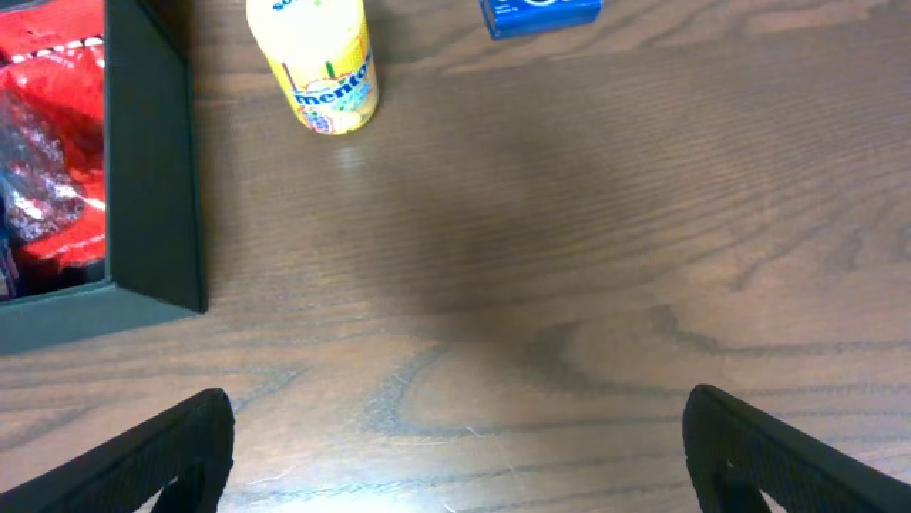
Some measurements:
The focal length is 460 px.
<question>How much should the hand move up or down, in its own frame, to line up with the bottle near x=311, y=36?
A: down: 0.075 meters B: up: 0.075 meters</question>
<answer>B</answer>
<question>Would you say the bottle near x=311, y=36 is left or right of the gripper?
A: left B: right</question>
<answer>A</answer>
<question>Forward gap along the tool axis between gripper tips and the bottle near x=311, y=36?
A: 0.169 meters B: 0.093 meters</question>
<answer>A</answer>
